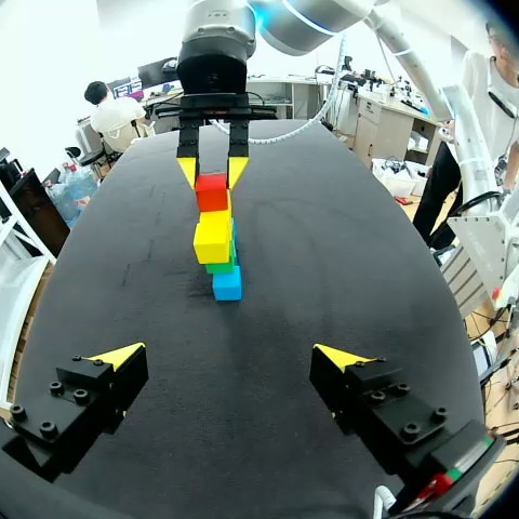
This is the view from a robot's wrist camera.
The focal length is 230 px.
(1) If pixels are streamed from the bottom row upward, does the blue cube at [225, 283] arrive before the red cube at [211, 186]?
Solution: Yes.
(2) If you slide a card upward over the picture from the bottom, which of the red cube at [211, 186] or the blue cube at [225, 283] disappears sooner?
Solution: The blue cube.
